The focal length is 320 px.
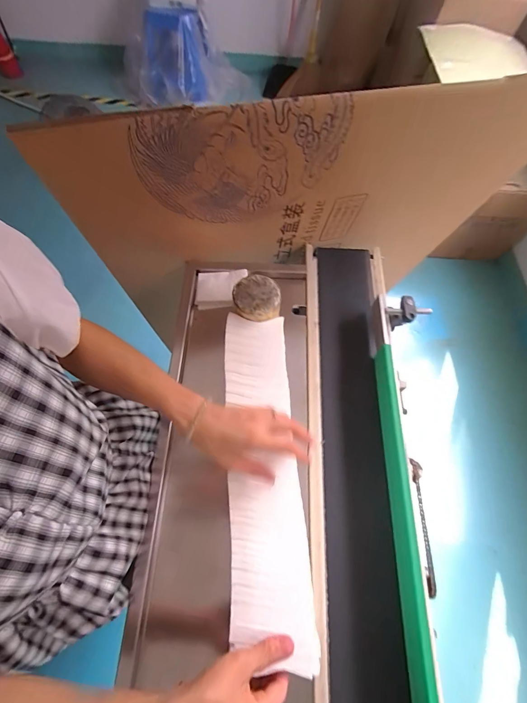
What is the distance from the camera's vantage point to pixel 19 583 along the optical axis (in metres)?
0.232

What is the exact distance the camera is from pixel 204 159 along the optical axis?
0.429 meters

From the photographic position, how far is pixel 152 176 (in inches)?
17.12

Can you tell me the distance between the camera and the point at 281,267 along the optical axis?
2.132ft

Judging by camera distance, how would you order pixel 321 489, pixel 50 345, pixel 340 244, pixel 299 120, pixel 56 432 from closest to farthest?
pixel 56 432 < pixel 50 345 < pixel 299 120 < pixel 321 489 < pixel 340 244

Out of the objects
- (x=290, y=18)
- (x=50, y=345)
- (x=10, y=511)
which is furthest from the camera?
(x=290, y=18)

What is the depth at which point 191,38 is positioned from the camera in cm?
174.6

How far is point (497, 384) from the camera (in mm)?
1579

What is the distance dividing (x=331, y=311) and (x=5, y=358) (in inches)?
21.79

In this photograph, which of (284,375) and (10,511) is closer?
(10,511)

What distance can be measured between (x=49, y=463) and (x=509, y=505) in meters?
1.881

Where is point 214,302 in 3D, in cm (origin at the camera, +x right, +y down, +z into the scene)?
(-9.7, -9.7, 62.9)

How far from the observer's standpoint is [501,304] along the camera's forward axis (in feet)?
5.197

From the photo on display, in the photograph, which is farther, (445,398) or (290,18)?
(290,18)

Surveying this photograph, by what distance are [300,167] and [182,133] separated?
0.182m

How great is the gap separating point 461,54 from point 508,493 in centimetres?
189.4

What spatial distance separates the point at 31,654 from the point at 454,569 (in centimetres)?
172.2

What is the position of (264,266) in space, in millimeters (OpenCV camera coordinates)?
(1, -175, 652)

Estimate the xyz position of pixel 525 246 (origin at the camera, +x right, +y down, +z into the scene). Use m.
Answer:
(1.280, -0.512, 1.539)

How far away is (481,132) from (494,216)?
1325 millimetres

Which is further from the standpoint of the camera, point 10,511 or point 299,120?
point 299,120

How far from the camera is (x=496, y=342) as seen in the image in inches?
62.24

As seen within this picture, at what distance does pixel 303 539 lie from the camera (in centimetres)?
41.0
